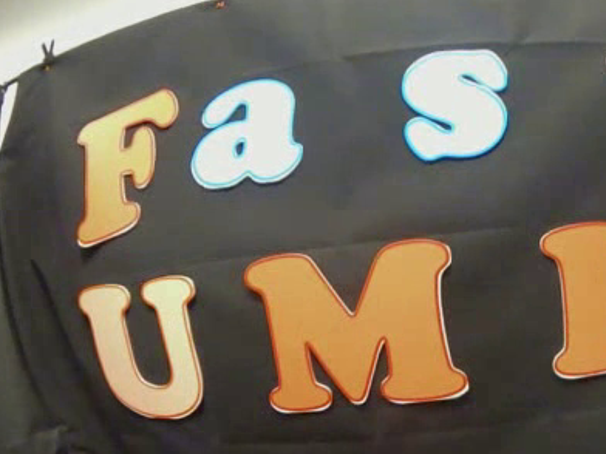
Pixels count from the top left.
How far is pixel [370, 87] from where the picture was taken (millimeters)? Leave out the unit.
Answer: 954
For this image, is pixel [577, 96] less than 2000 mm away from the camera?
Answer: Yes
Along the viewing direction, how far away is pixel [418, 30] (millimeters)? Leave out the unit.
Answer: 950
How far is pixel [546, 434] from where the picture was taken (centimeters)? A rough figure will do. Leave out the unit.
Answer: 76
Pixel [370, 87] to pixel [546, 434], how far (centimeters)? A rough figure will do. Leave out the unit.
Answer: 83
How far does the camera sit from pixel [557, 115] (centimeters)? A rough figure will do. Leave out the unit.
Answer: 84
